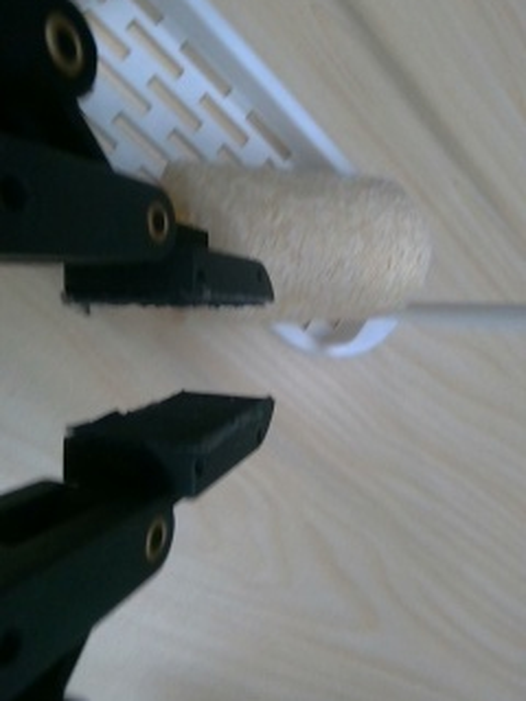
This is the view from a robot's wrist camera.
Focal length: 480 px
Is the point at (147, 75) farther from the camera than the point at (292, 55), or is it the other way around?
the point at (292, 55)
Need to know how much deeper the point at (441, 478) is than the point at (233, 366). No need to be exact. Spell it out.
two inches
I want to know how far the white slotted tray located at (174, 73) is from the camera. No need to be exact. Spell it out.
six inches
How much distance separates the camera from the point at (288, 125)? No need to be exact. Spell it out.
seven inches
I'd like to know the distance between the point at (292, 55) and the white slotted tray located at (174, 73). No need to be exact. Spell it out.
two inches
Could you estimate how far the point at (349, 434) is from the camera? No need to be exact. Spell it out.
eight inches
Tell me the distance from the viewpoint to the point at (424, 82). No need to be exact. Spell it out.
eight inches
